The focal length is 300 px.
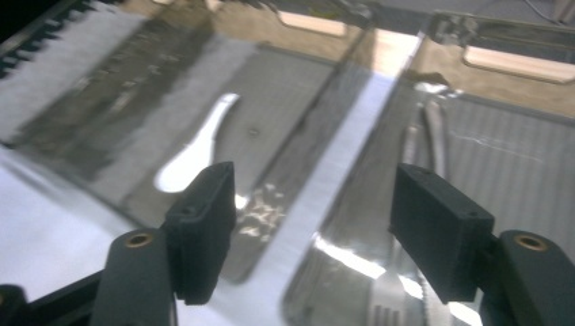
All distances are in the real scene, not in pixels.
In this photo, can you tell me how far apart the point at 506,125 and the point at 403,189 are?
234 mm

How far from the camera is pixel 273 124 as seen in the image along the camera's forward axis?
0.302 m

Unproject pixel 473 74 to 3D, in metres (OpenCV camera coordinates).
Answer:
(0.171, -0.082, 0.267)

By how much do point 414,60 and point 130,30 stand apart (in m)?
0.406

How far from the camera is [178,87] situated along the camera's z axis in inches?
13.74

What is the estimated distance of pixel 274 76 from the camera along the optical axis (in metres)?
0.339

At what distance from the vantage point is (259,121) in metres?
0.306

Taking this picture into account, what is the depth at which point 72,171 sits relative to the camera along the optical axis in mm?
309

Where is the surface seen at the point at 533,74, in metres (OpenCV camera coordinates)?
(0.203, -0.074, 0.240)

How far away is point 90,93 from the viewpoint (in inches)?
14.93

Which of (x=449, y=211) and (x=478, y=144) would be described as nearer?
(x=449, y=211)

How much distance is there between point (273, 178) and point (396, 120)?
150mm

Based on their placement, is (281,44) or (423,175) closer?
(423,175)

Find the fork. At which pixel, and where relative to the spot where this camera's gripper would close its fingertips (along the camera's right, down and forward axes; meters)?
[389, 300], offset (0.063, 0.087, 0.091)

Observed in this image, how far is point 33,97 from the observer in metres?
0.363

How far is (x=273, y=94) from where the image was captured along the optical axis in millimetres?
325

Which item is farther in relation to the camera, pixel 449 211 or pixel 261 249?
pixel 261 249

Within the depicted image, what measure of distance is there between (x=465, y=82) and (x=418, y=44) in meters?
0.079
